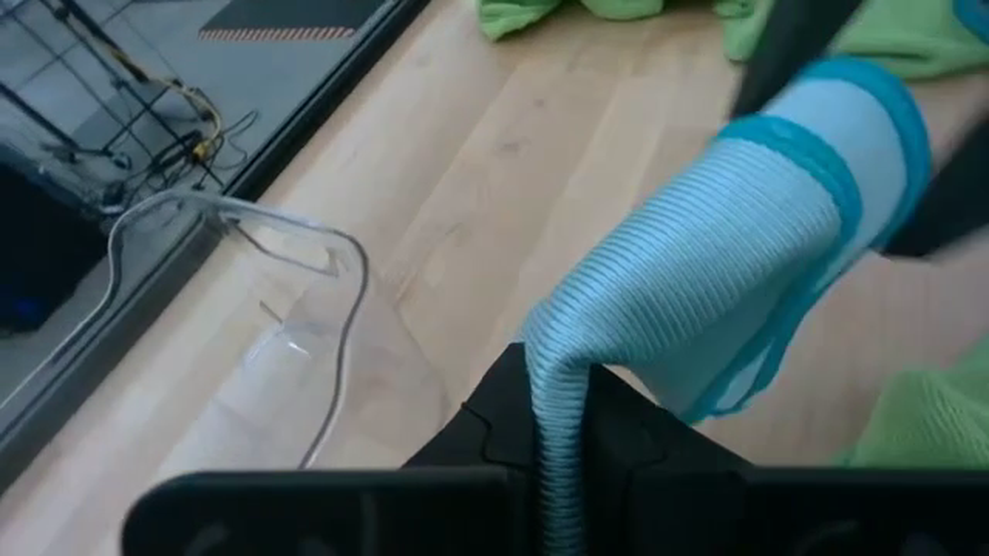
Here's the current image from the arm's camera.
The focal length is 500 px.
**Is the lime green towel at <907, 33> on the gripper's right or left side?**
The answer is right.

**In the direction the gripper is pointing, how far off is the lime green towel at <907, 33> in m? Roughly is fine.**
0.22 m or so.

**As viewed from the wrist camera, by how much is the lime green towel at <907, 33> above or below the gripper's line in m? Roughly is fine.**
Move 0.09 m up.

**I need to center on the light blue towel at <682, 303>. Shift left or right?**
Pretty sure it's right.

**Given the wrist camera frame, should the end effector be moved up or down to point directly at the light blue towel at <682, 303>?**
Go up.

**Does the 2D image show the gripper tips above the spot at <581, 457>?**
Yes.

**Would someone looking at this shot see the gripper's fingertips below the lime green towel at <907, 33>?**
Yes.

